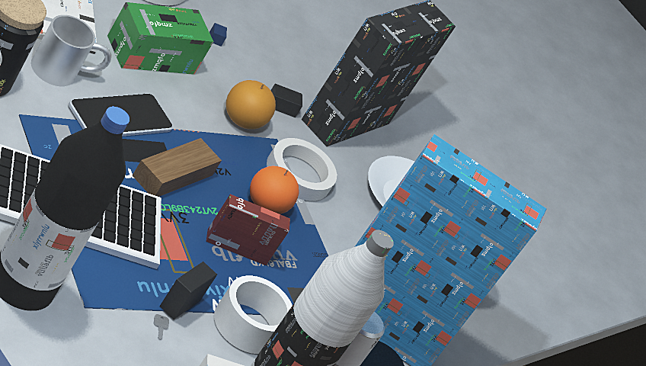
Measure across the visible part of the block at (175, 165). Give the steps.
Actual span ≈ 5.5 cm
Opposite edges: (169, 149), (183, 186)
Span in pixels = √((183 − 169)² + (186 − 149)²) = 40 px
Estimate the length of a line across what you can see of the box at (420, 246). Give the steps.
Actual span ≈ 18.1 cm
Opposite edges: (377, 215), (487, 293)
Span in pixels = √((487 − 377)² + (293 − 215)²) = 135 px
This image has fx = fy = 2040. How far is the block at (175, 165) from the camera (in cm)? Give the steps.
Depth = focal length × actual span ÷ span in pixels = 2040 × 5.5 ÷ 40 = 280.5 cm
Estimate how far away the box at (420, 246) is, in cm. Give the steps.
Depth = focal length × actual span ÷ span in pixels = 2040 × 18.1 ÷ 135 = 273.5 cm
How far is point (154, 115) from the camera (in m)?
2.942
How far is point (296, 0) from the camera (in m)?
3.343
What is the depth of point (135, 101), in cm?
294.5
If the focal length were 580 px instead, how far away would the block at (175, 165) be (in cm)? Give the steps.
Depth = focal length × actual span ÷ span in pixels = 580 × 5.5 ÷ 40 = 79.8 cm
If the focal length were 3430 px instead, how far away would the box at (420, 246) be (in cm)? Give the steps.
Depth = focal length × actual span ÷ span in pixels = 3430 × 18.1 ÷ 135 = 459.9 cm
